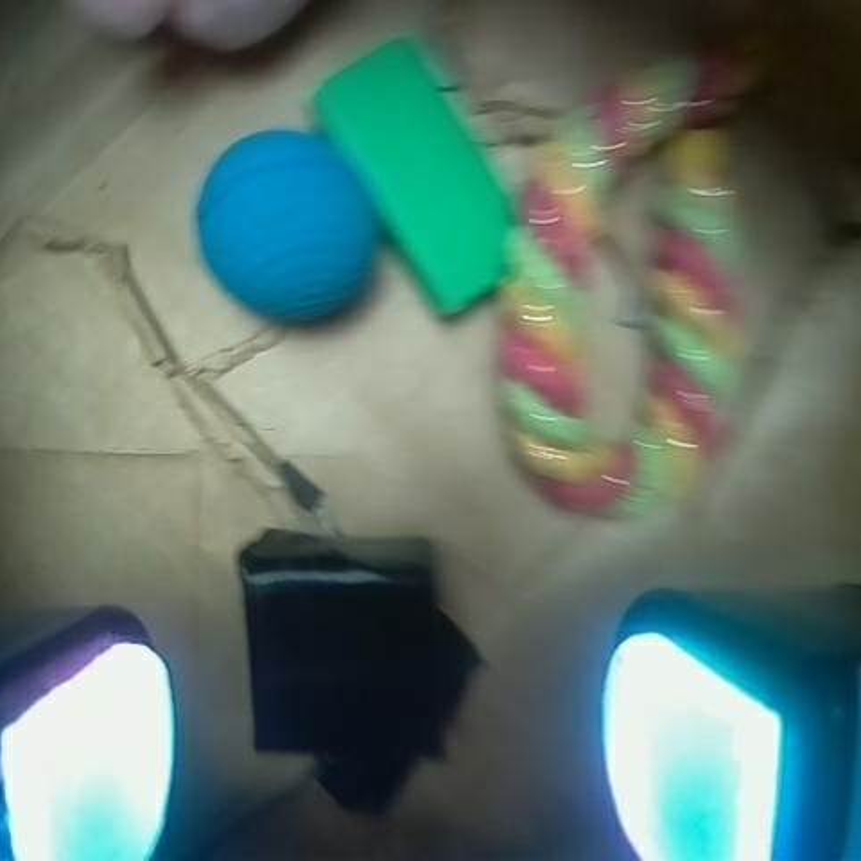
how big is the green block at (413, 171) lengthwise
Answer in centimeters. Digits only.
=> 6.3
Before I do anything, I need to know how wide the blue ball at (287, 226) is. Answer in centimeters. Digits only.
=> 3.9
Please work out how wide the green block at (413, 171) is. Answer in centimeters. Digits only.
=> 2.8
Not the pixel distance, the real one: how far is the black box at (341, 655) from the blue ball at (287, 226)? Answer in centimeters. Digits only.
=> 9.7
